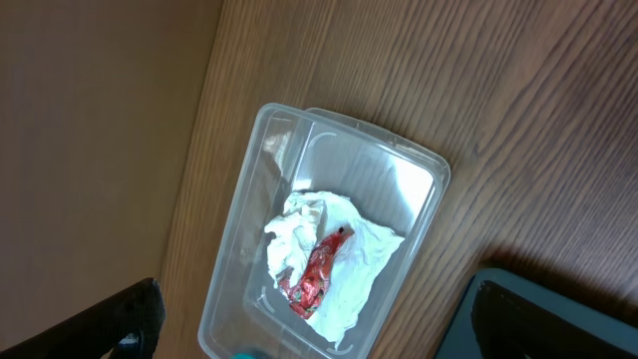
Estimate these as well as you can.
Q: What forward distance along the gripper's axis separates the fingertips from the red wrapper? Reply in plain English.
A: About 0.239 metres, forward only.
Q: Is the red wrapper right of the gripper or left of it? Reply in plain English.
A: From what I can see, left.
